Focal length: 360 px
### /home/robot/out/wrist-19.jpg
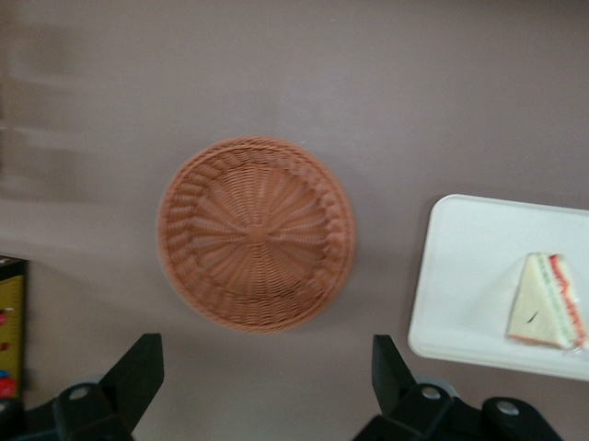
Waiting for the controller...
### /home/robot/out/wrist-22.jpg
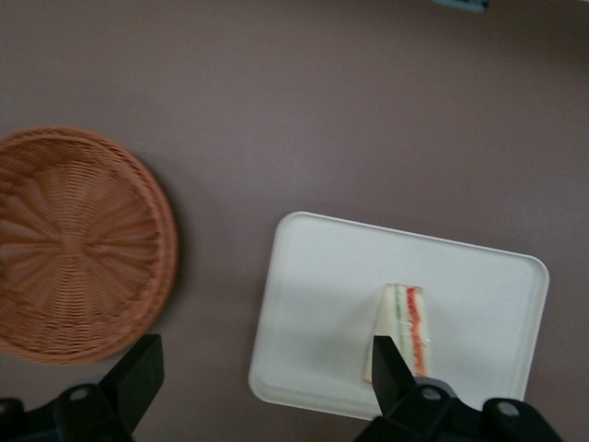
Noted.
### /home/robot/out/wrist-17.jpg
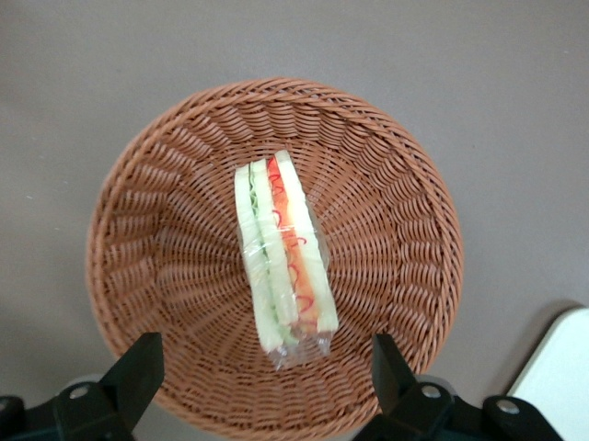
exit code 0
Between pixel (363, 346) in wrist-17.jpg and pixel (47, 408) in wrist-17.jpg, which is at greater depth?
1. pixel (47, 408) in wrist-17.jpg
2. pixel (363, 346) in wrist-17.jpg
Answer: 2. pixel (363, 346) in wrist-17.jpg
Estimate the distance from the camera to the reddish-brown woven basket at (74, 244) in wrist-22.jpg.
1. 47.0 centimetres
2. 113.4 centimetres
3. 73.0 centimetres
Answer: 1. 47.0 centimetres
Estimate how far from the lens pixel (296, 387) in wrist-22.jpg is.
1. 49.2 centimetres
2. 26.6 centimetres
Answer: 1. 49.2 centimetres
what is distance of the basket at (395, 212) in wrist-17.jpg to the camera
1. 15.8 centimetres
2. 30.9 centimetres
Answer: 2. 30.9 centimetres
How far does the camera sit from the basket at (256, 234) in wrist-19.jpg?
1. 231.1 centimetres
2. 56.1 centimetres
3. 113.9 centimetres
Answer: 2. 56.1 centimetres
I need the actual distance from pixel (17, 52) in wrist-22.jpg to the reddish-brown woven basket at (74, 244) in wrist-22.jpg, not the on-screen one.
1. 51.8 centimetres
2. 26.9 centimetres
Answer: 2. 26.9 centimetres
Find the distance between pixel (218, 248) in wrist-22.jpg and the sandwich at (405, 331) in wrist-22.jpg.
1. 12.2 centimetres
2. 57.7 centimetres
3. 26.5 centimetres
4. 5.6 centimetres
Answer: 3. 26.5 centimetres
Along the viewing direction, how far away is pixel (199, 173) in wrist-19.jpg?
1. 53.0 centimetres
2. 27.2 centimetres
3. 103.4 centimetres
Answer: 1. 53.0 centimetres
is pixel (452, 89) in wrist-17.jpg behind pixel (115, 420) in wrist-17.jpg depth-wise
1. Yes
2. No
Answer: 1. Yes
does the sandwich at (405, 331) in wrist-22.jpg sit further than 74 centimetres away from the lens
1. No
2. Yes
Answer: 1. No
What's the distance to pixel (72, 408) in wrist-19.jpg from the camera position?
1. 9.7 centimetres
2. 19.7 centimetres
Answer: 1. 9.7 centimetres
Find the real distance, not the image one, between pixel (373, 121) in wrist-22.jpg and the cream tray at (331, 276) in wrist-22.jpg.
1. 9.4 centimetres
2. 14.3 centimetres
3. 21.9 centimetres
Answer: 3. 21.9 centimetres
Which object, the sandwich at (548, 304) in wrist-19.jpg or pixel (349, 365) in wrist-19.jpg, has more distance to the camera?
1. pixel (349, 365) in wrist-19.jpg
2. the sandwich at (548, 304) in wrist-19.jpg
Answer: 1. pixel (349, 365) in wrist-19.jpg
